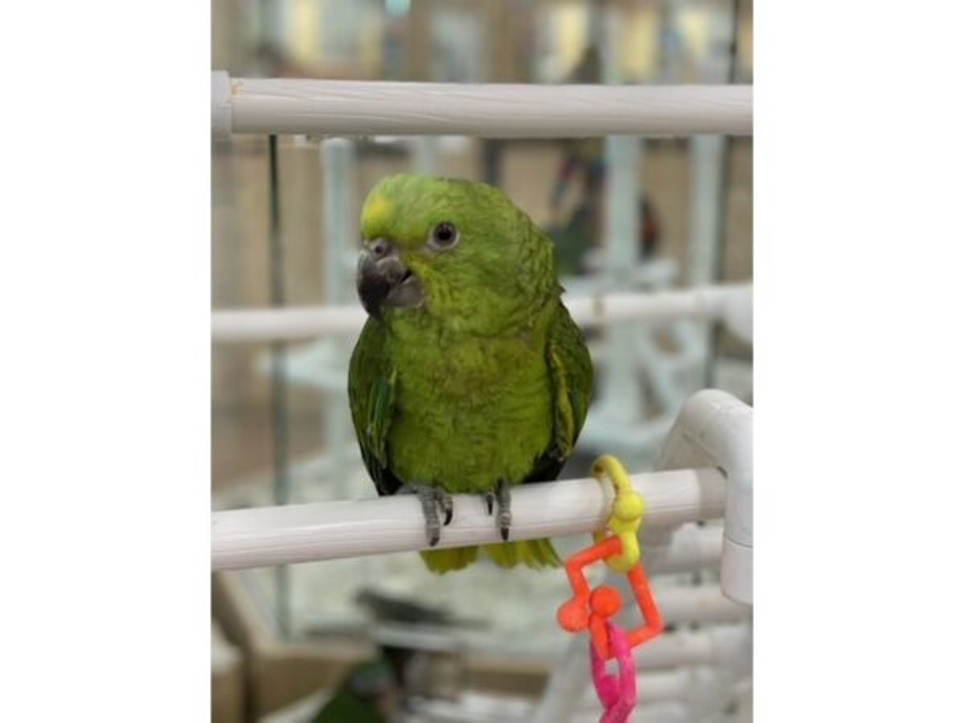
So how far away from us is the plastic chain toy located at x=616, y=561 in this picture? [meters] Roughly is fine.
Looks like 0.68 meters.
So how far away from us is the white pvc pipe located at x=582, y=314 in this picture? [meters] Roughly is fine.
Looks like 1.00 meters.
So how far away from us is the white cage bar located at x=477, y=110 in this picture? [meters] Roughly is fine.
Looks like 0.65 meters.
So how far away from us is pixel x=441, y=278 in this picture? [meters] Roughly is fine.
Looks like 0.69 meters.
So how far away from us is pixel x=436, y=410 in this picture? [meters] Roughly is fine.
Looks like 0.76 meters.
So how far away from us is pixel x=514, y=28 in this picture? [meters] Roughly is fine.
Looks like 1.19 meters.
